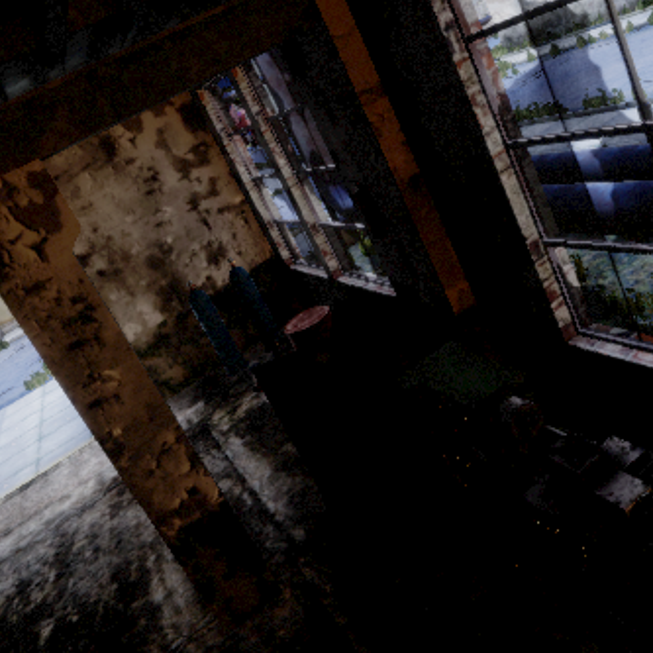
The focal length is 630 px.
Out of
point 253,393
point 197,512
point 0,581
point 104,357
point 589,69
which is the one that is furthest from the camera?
point 589,69

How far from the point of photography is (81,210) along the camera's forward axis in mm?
9478

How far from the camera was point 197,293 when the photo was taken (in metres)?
9.78

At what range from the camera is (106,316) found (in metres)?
4.47

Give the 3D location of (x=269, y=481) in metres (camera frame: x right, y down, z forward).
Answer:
(-0.63, 1.65, 7.04)

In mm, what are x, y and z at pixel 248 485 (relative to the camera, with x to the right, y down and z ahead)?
(-887, 1726, 7168)

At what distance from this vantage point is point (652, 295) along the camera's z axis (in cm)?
665

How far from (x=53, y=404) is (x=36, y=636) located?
26.1 ft

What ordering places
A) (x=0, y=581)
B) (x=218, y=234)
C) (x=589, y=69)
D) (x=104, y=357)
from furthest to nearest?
1. (x=589, y=69)
2. (x=218, y=234)
3. (x=0, y=581)
4. (x=104, y=357)

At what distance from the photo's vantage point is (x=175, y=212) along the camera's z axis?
32.9 feet

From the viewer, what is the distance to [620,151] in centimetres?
755

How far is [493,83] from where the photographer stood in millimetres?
4202

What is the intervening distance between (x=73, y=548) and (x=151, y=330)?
3.64m

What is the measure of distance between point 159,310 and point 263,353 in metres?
1.85

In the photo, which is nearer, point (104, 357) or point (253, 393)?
point (104, 357)

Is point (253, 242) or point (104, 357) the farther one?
point (253, 242)

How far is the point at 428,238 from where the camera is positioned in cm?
537

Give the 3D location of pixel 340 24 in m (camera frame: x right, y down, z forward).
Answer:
(0.10, -2.38, 4.72)

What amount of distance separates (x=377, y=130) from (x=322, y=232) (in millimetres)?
3540

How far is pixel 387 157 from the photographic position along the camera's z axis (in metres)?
5.08

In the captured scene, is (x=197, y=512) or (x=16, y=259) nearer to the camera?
(x=16, y=259)

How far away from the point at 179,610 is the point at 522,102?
18587 mm

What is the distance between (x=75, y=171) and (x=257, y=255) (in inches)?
127
